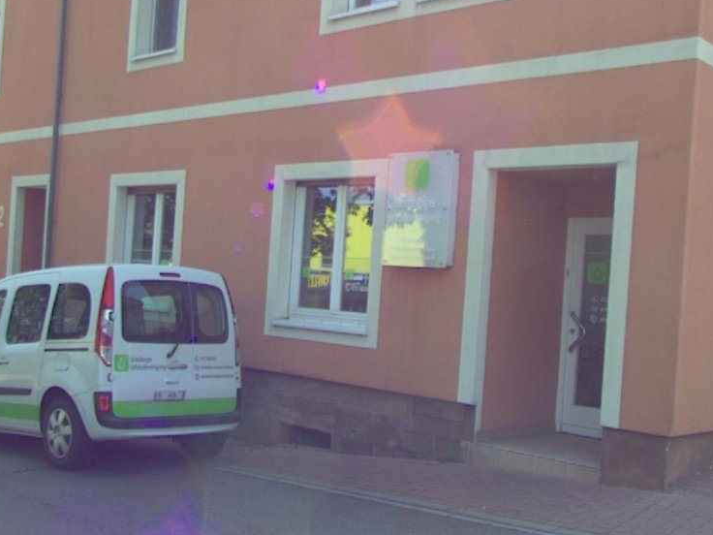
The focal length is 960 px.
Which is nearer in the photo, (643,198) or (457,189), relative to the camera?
(643,198)

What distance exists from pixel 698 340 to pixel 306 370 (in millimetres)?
3322

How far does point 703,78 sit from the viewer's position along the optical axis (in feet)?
24.9

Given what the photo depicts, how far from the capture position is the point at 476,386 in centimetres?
852

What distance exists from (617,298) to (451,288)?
1.47 metres

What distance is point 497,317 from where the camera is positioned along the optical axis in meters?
8.74

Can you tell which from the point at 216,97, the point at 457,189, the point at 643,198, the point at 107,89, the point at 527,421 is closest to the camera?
the point at 643,198

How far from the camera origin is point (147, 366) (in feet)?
26.6

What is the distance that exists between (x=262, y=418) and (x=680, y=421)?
381 centimetres

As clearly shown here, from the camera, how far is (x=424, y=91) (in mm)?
8306

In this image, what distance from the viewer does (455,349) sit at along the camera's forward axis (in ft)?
27.2

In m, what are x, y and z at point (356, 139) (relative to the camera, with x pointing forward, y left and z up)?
(8.76, 0.01, 1.11)

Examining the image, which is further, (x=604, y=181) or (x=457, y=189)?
(x=457, y=189)

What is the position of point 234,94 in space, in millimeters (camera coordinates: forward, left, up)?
(9865, 1264, 1719)

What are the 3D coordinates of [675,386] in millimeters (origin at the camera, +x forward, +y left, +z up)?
(7383, -2273, -829)

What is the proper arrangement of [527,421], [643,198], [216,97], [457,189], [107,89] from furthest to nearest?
1. [107,89]
2. [216,97]
3. [527,421]
4. [457,189]
5. [643,198]

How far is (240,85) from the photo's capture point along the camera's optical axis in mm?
9802

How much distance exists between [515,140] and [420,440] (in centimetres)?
249

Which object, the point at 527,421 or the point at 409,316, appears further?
the point at 527,421

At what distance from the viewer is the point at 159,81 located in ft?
35.1

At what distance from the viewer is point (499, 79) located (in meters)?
7.84

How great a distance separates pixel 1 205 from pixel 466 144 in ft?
27.1

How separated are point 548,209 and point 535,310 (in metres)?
0.90
